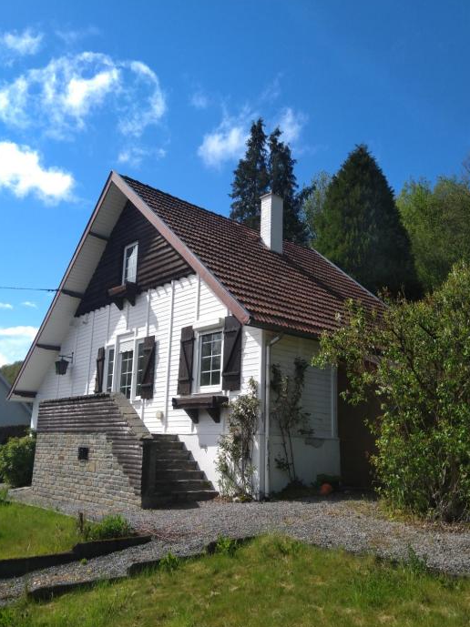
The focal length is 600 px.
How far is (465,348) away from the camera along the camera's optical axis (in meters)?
7.95

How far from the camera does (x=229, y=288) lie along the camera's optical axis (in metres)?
12.5

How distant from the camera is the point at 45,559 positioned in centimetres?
696

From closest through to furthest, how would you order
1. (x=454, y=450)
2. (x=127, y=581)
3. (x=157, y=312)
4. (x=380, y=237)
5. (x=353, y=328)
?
(x=127, y=581)
(x=454, y=450)
(x=353, y=328)
(x=157, y=312)
(x=380, y=237)

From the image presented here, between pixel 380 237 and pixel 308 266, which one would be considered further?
pixel 380 237

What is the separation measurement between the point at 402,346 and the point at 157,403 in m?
7.49

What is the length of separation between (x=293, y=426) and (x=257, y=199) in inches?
1118

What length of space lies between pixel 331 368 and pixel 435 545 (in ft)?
22.4

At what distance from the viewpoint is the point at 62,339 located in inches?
777

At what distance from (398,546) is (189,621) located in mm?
2701

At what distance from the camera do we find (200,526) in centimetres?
834

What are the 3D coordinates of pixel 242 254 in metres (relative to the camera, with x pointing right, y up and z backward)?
(0.20, 1.54, -15.58)

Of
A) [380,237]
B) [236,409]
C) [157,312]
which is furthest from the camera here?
[380,237]

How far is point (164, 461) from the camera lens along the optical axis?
12.3 metres

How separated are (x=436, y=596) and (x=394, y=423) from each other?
368cm

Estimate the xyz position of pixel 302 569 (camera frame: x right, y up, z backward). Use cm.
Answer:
(68, -256, -595)

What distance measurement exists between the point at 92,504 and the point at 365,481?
5.80 metres

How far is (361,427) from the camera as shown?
43.7ft

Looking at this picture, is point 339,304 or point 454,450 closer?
point 454,450

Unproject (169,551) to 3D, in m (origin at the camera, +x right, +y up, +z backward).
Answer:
(-0.76, -2.78, -6.94)

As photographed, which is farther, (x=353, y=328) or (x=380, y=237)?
(x=380, y=237)

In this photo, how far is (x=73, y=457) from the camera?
529 inches

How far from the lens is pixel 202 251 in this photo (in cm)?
1416
